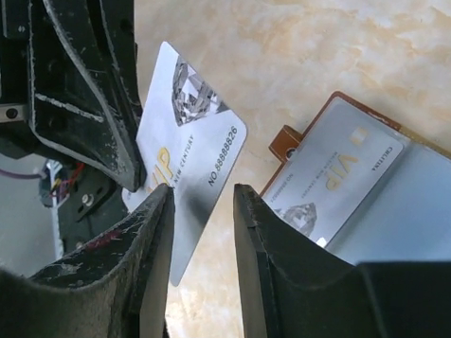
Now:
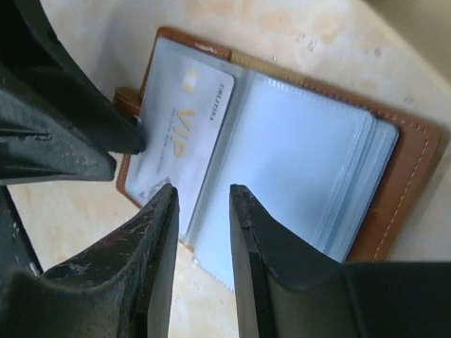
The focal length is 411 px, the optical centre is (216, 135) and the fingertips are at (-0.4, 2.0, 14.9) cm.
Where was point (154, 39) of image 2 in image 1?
[329, 98]
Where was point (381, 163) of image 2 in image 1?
out of view
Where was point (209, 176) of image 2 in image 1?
[360, 210]
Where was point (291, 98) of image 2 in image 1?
out of view
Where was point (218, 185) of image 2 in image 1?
[364, 218]
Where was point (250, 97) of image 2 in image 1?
[412, 160]
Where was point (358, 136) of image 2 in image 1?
out of view
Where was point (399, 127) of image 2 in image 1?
out of view
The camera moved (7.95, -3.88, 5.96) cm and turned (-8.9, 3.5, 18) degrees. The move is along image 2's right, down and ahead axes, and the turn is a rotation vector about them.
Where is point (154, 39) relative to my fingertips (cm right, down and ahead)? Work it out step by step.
In image 1: (329, 98)
Lens distortion: small
With the camera's turn undone = (329, 98) rotated by (8.9, -3.5, -18) degrees = (279, 4)
Disparity in x = 279 - 154 = 125 px
Pixels from centre = 279 - 216 = 63 px
Depth = (focal length * move right - pixels from centre * move ahead) / disparity = (411 * 7.95 - 63 * 5.96) / 125 = (3267.45 - 375.48) / 125 = 2891.97 / 125 = 23.1 cm
Right of the camera = (x - centre x) * depth / focal length = (154 - 216) * 23.1 / 411 = -3.5 cm
Down from the camera = (y - centre y) * depth / focal length = (39 - 135) * 23.1 / 411 = -5.4 cm
Offset = (right, down, depth) - fingertips = (-3.5, -5.4, 23.1) - (-0.4, 2.0, 14.9) = (-3.1, -7.4, 8.2) cm
Would the fingertips close on that exact spot? no
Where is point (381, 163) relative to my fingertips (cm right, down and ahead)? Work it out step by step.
In image 1: out of view, so can't triangulate
Depth by eye ~ 14.3 cm
Right of the camera = (x - centre x) * depth / focal length = (381 - 216) * 14.3 / 411 = 5.7 cm
Down from the camera = (y - centre y) * depth / focal length = (163 - 135) * 14.3 / 411 = 1.0 cm
Offset = (right, down, depth) - fingertips = (5.7, 1.0, 14.3) - (-0.4, 2.0, 14.9) = (6.1, -1.0, -0.6) cm
Would the fingertips close on that exact spot? no
